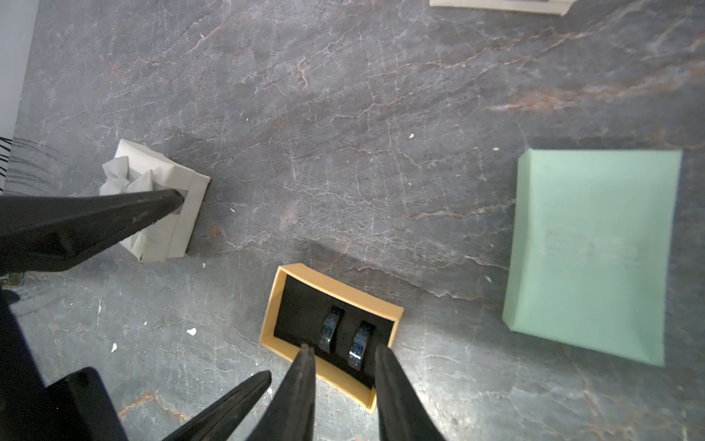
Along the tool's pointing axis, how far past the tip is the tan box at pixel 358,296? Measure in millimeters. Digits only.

50

